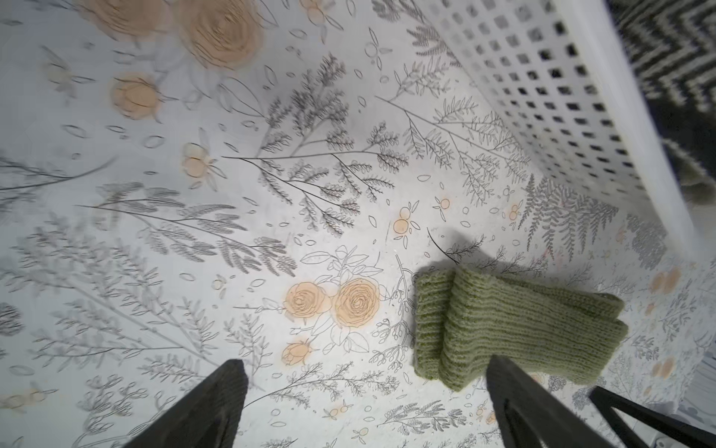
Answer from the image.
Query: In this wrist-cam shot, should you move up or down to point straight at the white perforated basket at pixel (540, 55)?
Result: Up from the camera's view.
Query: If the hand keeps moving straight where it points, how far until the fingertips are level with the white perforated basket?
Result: 76 millimetres more.
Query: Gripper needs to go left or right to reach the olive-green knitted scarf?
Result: right
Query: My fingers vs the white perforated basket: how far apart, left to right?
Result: For the white perforated basket: 83 millimetres right.
